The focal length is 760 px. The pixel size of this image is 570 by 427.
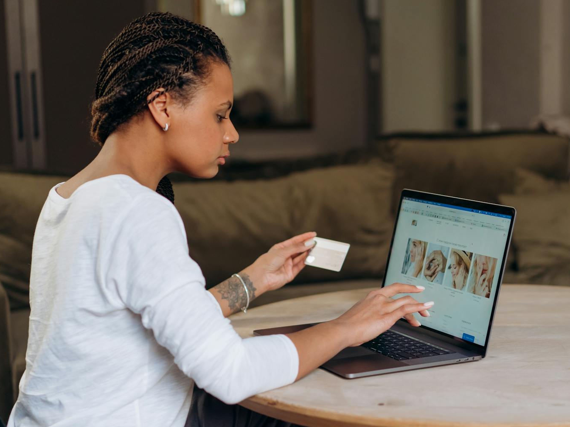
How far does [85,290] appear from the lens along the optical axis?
1.01 meters

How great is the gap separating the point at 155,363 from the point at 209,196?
167cm

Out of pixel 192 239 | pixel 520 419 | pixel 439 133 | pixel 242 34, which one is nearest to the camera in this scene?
pixel 520 419

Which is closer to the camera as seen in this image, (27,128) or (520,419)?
(520,419)

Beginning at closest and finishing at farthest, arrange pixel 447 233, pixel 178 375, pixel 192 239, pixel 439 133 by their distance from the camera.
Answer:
1. pixel 178 375
2. pixel 447 233
3. pixel 192 239
4. pixel 439 133

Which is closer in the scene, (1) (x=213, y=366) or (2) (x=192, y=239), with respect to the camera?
(1) (x=213, y=366)

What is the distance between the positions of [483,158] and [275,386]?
223cm

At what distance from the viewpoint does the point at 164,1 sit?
5.19 m

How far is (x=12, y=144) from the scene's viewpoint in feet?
11.7

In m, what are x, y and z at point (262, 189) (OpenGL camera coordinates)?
(-0.08, 0.09, -2.79)

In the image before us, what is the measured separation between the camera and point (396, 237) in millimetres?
1440

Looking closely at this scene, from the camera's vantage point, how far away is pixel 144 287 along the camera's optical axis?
96 centimetres

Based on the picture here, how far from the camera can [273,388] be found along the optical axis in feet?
3.43

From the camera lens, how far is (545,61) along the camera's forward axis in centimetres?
363

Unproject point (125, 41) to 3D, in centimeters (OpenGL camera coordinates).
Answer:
(-24, 26, -115)

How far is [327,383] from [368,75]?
16.2 ft

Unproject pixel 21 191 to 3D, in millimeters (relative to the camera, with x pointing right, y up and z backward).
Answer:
(-835, 71, -2451)

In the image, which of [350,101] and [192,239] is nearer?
[192,239]

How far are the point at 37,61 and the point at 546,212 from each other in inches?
94.3

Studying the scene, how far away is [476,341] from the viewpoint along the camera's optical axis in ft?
3.90

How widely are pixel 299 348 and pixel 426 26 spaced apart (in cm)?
449

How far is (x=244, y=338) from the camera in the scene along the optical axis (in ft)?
4.36

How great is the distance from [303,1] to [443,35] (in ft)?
3.51
